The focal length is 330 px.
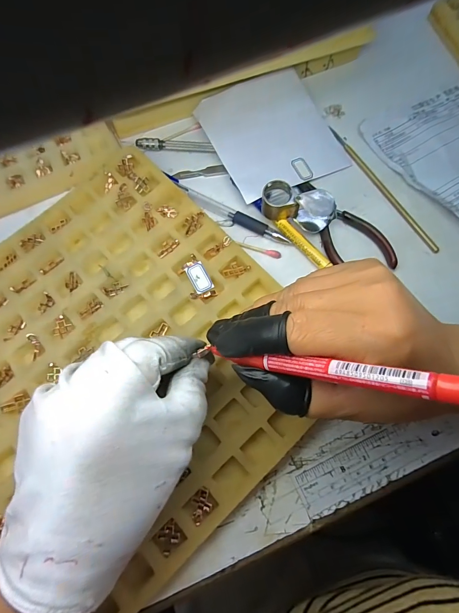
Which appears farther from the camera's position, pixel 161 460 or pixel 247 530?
pixel 247 530

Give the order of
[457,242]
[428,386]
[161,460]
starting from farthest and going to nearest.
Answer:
1. [457,242]
2. [161,460]
3. [428,386]

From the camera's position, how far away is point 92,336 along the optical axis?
0.24m

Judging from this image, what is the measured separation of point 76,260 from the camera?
10.11 inches

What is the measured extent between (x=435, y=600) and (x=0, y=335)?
0.33 m

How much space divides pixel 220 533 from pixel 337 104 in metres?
0.38

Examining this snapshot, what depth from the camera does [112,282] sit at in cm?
25.7

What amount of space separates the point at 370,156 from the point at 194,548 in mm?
337

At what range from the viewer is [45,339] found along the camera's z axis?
9.28 inches

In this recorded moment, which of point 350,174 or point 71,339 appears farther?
point 350,174

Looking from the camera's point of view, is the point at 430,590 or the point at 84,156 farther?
the point at 84,156

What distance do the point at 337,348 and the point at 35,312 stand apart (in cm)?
22.6

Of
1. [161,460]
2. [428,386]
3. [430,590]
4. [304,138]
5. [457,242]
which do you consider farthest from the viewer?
[304,138]

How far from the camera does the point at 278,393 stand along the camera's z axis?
6.00 inches

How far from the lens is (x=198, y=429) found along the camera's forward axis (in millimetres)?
164

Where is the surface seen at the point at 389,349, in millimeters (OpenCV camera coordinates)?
(62, 17, 126)

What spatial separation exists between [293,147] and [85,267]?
21.0 cm

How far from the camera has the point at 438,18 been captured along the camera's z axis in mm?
347

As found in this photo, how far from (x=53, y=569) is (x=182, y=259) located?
7.45 inches

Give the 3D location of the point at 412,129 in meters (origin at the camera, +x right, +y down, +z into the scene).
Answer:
(0.172, -0.167, 0.308)

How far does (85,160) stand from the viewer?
28.8cm

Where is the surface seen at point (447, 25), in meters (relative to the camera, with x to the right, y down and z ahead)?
(0.227, -0.293, 0.341)

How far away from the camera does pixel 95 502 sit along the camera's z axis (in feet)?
0.43
